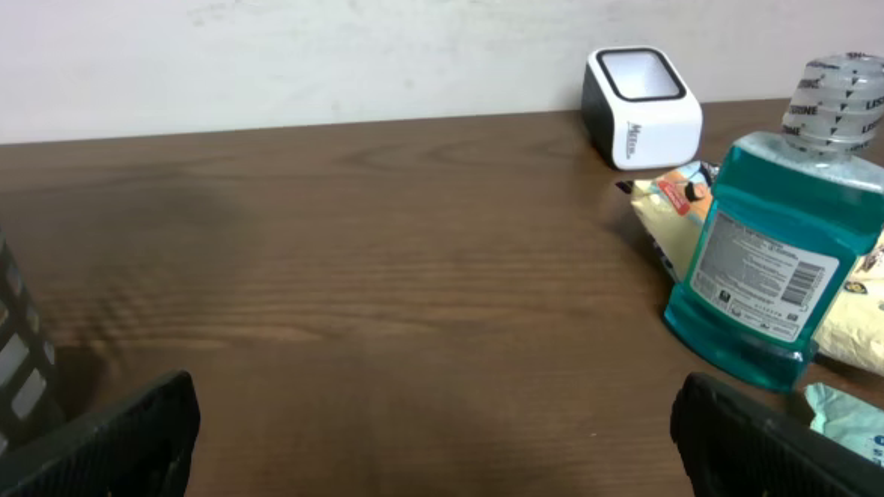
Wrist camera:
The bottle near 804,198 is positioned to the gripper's right.
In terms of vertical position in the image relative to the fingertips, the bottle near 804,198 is further up.
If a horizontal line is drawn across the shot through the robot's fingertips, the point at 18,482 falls below it.
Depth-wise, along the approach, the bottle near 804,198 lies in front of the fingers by 134 mm.
